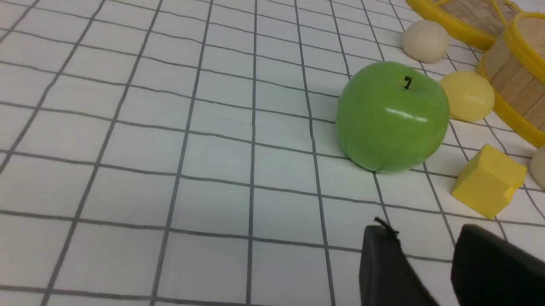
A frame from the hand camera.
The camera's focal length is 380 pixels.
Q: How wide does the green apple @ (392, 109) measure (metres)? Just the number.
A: 0.07
